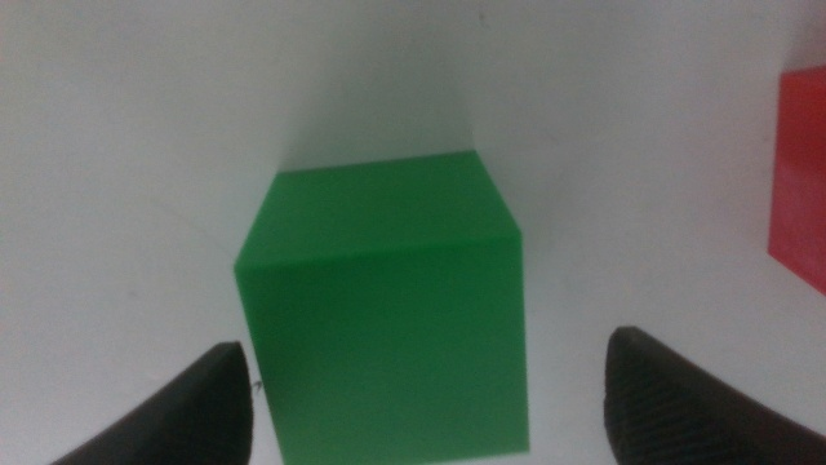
[request] Seen from the wrist camera, if the gripper carried a box over to the red cube seen at (798, 195), which way would the gripper move, right or left?
[reply] Right
[request] Which fits the blank to make this false, farther from or closer to: 'the red cube seen at (798, 195) is ___ the camera than the green cube seen at (380, 262)'?
[reply] Closer to
[request] Hauling the red cube seen at (798, 195) over to the green cube seen at (380, 262), which side of the red cube seen at (798, 195) is the trailing side, left or right?
[reply] Right
